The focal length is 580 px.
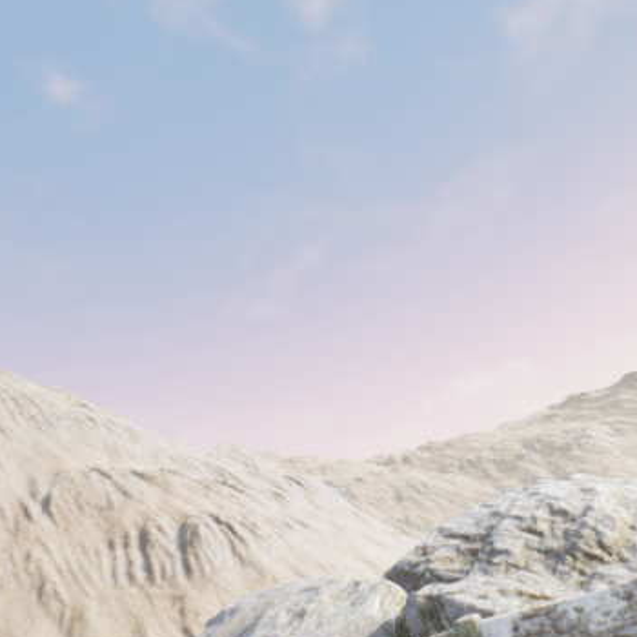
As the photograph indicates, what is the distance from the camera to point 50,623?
40.6 metres

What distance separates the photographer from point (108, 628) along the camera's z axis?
3971 centimetres

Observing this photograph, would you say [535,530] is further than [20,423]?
No

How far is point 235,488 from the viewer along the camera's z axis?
67.2 meters

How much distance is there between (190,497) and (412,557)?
3759 cm

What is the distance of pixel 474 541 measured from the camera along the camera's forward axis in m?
25.6

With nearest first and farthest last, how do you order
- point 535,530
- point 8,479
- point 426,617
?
point 426,617, point 535,530, point 8,479

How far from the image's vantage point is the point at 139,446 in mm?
80383

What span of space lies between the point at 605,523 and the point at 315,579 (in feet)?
42.3

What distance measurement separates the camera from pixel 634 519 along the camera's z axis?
23224 mm

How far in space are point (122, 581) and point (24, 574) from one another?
7.36 metres

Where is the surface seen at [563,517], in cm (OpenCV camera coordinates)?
(1093, 894, 2422)

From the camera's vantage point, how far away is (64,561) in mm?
47394

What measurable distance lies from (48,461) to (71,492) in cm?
1033

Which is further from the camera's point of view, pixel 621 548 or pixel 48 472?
pixel 48 472

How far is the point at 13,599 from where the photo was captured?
141ft

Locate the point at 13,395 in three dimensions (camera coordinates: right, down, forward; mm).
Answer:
(-38507, 10534, 80609)

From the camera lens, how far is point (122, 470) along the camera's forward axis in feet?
212

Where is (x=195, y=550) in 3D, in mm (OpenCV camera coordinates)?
(-9485, 18918, 47622)

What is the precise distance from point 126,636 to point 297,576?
13.3m

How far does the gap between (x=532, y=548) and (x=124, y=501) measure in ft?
145

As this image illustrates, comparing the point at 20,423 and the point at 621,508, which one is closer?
the point at 621,508

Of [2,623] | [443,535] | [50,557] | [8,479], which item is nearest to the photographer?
[443,535]
